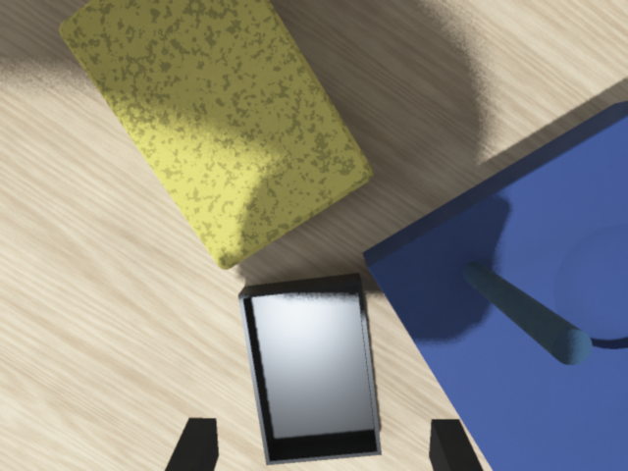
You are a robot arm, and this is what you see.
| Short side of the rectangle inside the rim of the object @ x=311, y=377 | 4.9 cm |
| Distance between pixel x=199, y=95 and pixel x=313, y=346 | 11.6 cm |
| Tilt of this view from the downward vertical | 10 deg |
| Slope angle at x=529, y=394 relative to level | 0 deg |
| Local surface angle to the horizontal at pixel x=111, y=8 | 0 deg |
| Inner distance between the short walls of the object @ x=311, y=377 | 7.7 cm |
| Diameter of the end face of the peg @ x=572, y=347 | 0.8 cm |
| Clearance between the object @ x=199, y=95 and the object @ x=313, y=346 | 1.5 cm |
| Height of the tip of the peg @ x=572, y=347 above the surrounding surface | 6.6 cm |
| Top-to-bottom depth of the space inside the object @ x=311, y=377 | 1.1 cm |
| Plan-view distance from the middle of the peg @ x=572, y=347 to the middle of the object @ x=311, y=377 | 8.0 cm |
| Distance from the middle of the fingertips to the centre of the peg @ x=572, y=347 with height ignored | 6.6 cm |
